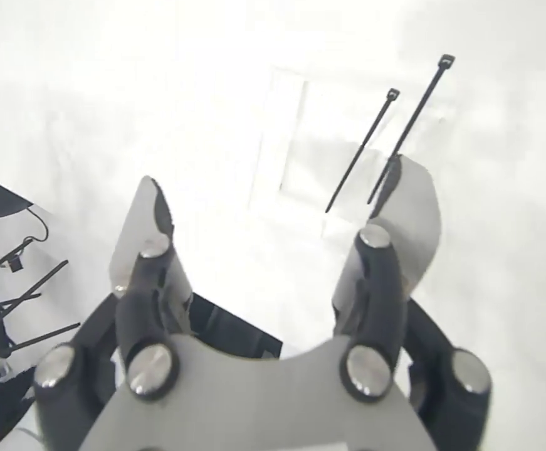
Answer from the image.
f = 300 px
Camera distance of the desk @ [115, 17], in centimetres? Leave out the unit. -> 22.6
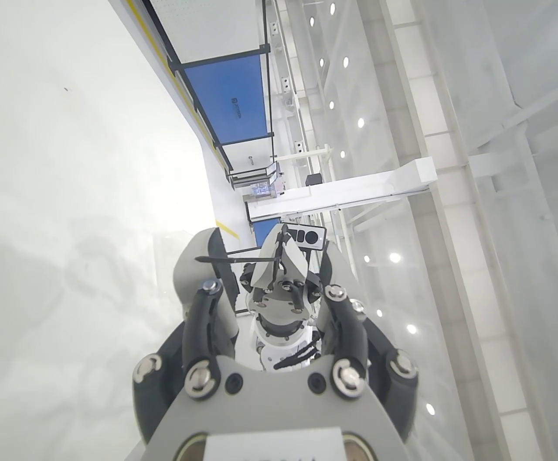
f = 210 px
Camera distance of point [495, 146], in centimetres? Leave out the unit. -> 194.8
